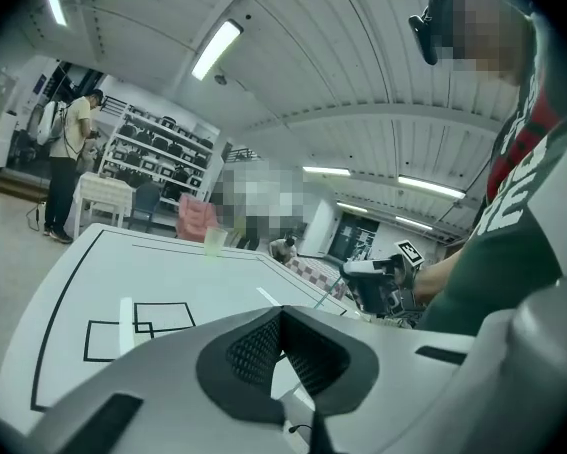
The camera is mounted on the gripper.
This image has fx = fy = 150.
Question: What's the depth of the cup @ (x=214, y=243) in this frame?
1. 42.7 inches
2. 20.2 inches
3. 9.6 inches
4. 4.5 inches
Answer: 2

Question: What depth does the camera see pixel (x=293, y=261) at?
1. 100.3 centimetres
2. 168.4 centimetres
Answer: 2

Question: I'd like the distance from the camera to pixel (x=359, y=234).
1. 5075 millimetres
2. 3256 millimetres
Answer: 1

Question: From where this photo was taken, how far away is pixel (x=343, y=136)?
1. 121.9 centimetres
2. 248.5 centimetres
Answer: 2

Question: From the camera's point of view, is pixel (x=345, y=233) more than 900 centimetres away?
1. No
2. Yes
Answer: 1

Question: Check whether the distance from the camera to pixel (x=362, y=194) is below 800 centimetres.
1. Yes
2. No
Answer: 1

